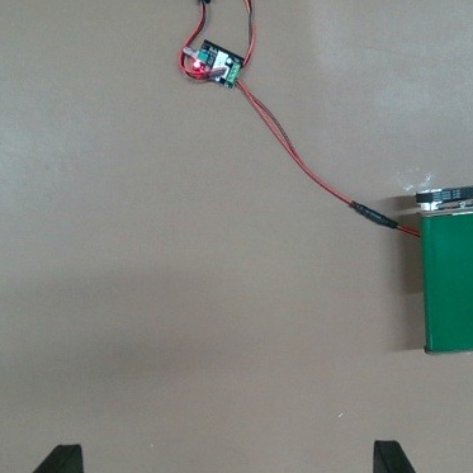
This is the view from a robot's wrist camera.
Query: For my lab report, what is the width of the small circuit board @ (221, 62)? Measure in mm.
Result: It's about 35mm across.
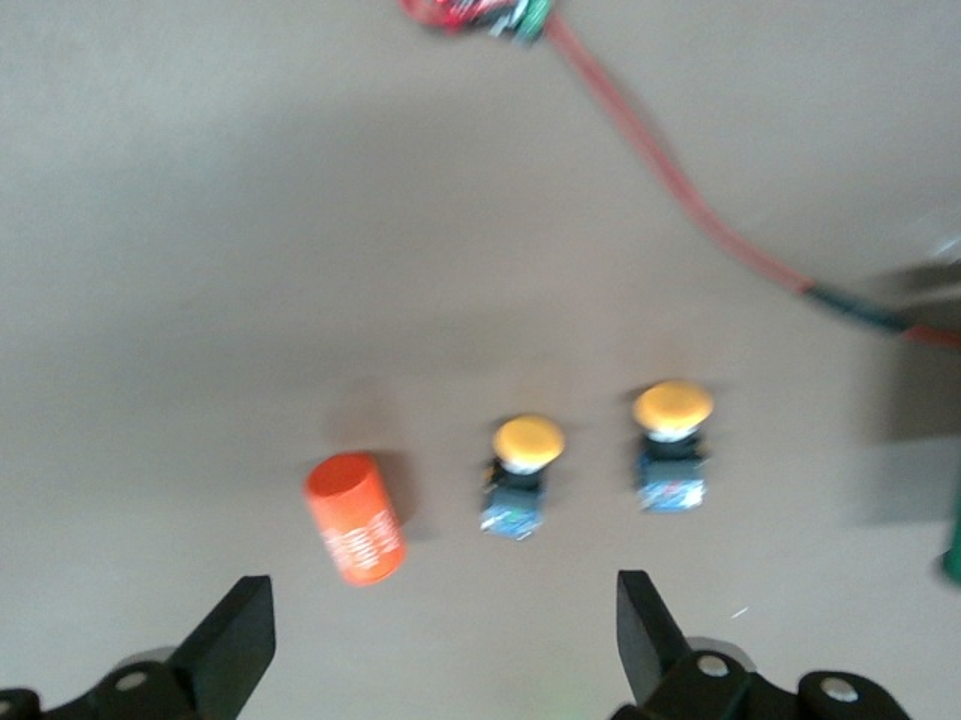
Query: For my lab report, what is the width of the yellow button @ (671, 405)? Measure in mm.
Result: It's about 43mm across.
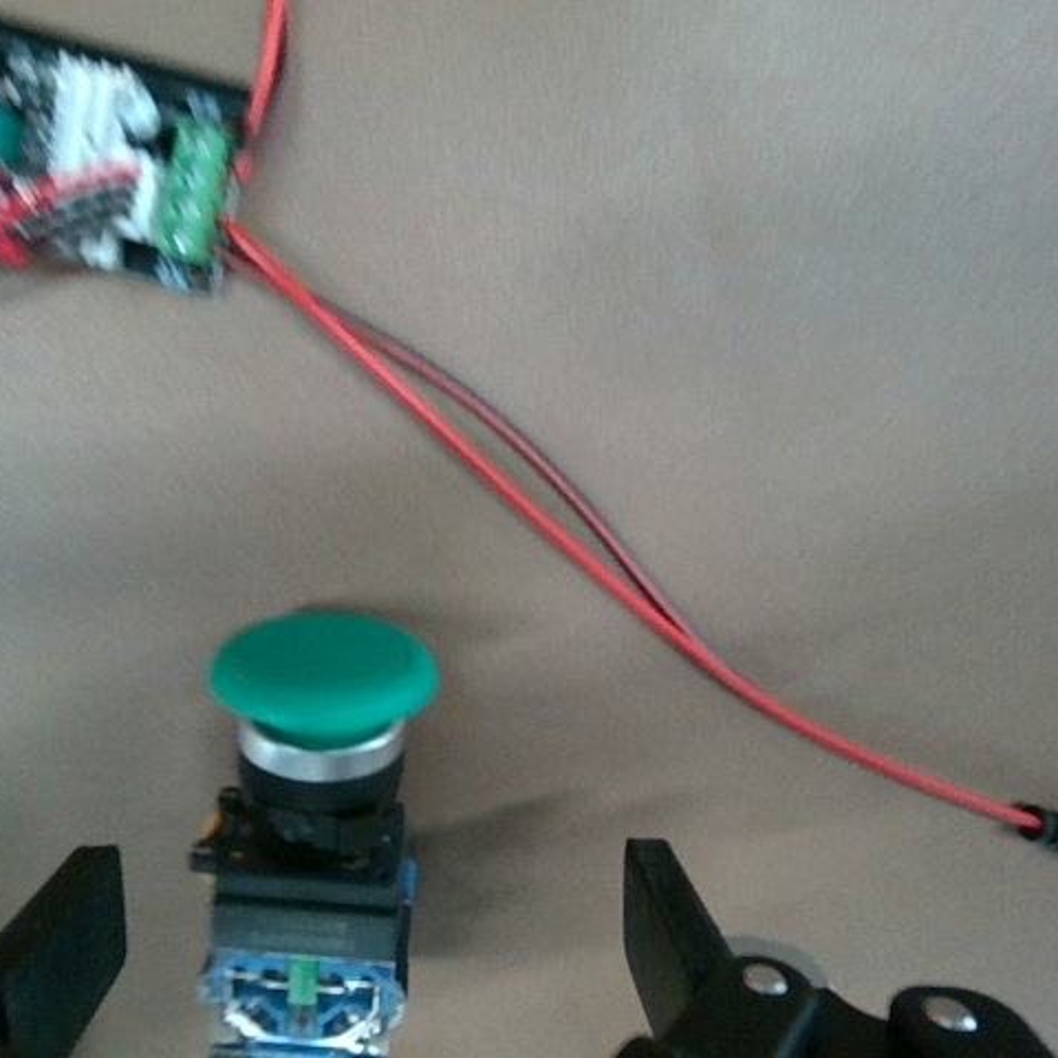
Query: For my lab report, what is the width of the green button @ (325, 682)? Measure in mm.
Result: It's about 39mm across.
